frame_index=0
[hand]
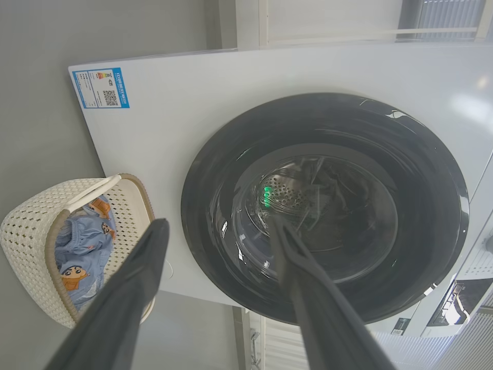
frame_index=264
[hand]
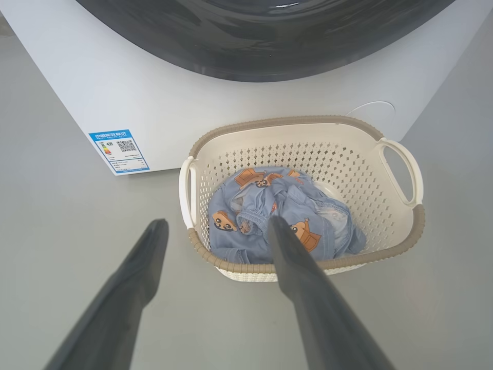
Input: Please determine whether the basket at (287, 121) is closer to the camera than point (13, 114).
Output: Yes.
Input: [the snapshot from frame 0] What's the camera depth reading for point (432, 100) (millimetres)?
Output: That's 352mm.
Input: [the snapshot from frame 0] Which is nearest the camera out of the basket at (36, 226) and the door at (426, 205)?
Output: The basket, by the look of it.
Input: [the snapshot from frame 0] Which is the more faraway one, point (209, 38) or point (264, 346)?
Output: Point (264, 346) is the more distant one.
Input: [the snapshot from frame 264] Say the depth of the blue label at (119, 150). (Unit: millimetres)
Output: The depth is 417mm.
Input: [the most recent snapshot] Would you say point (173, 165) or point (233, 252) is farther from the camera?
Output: I think point (173, 165).
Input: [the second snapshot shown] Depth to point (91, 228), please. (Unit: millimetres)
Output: Roughly 434mm.
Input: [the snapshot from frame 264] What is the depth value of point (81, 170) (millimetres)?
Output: About 499mm from the camera.
